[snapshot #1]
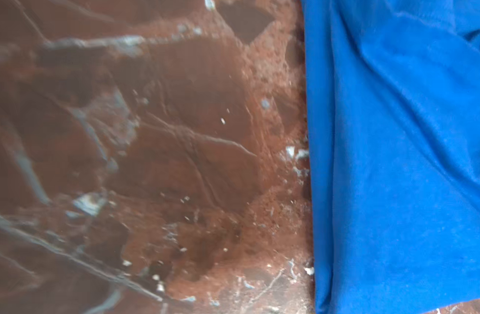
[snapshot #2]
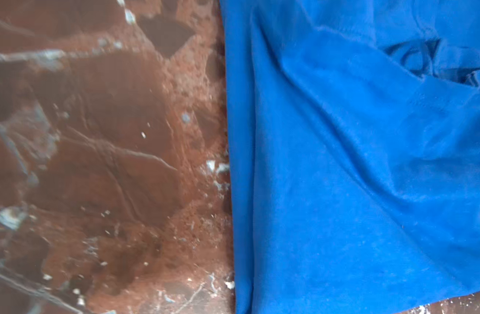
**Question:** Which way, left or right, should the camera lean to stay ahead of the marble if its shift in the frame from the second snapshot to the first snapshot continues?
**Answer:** Right

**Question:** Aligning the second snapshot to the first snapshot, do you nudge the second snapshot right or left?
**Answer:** Right

